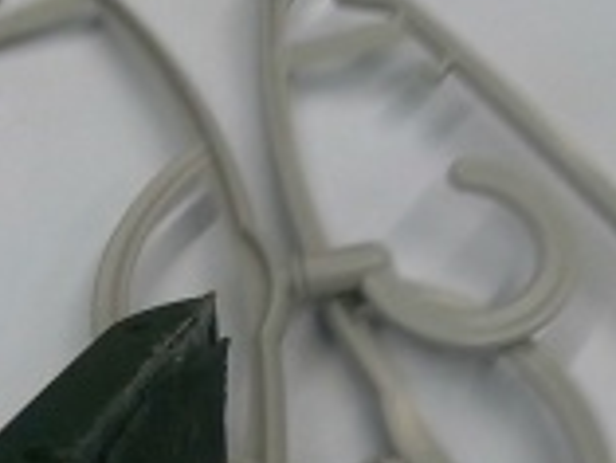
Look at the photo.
Find any tangled hooks. Give the pixel, then the depth in millimetres.
=> (484,323), 229 mm
Tell me the distance from the viewpoint to pixel (555,60).
=> 337 mm
